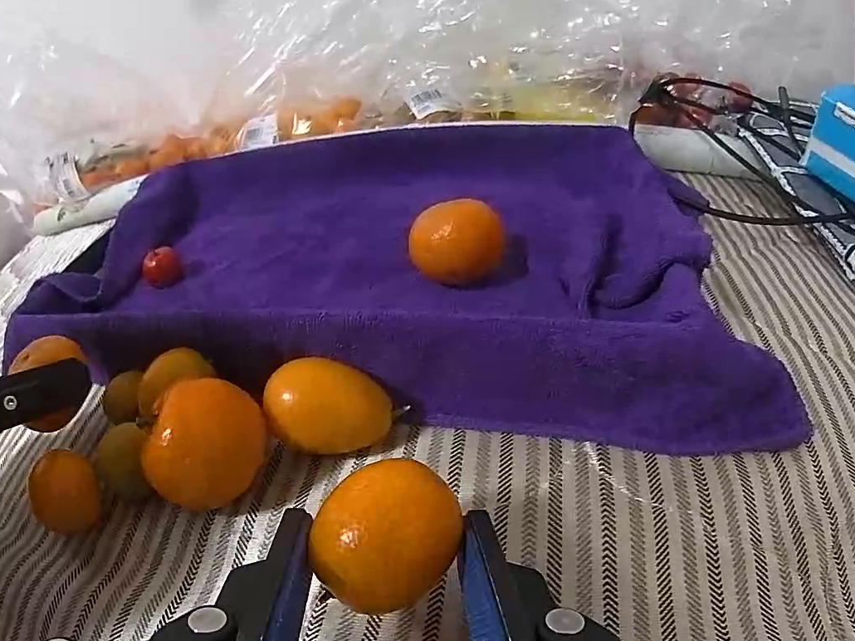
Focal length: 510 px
Looking at the picture, what's the actual width of the smaller orange located at (384, 535), in centimetres?
Answer:
3.4
how far is it the striped bedcover located at (749, 576) to the smaller orange located at (384, 535)
(in centimetres)
Answer:
10.5
What's the z-distance of the striped bedcover located at (749, 576) from the camera, in centimetres?
Answer:
11.0
